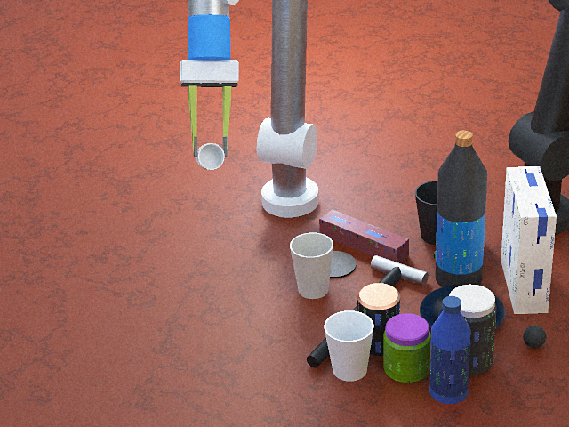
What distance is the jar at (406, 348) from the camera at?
203 cm
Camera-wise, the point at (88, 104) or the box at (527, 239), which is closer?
the box at (527, 239)
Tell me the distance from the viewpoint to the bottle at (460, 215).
219 cm
